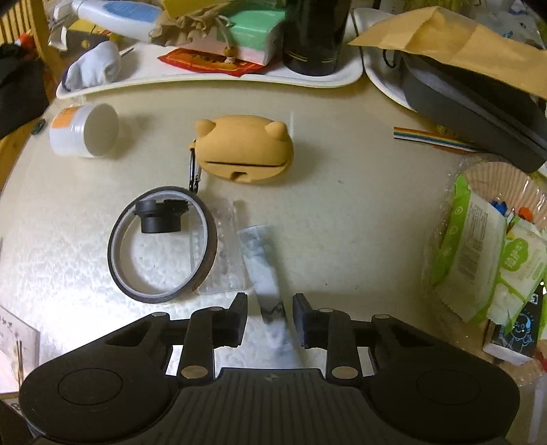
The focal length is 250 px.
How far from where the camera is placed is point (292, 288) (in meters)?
0.173

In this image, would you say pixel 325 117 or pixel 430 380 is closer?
pixel 430 380

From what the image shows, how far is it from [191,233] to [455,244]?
0.627ft

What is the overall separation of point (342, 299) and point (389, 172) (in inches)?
4.64

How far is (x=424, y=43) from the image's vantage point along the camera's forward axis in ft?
0.454

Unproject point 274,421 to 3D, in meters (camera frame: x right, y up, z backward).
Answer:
(0.001, -0.035, -0.040)

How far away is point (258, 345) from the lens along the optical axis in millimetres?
161

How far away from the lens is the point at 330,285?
0.569ft

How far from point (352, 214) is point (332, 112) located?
0.109m

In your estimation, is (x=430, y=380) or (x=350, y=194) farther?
(x=350, y=194)

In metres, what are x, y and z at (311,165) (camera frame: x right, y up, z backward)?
(0.034, 0.059, -0.203)

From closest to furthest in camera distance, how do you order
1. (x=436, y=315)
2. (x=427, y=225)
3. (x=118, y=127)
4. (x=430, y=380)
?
1. (x=430, y=380)
2. (x=436, y=315)
3. (x=427, y=225)
4. (x=118, y=127)

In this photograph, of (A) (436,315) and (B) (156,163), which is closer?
(A) (436,315)

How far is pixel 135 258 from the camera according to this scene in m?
0.180

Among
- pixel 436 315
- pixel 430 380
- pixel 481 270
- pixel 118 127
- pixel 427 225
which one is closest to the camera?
pixel 430 380

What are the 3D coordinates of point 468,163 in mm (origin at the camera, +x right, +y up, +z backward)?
(182, 68, -175)

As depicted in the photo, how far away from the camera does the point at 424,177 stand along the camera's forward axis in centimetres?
20.1

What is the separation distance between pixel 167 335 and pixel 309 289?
0.113m

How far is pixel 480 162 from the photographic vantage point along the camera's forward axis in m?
0.172

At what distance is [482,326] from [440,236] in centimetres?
8.4

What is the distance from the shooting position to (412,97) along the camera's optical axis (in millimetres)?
187

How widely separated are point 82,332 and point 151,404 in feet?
0.601

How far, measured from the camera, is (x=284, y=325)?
0.161 meters
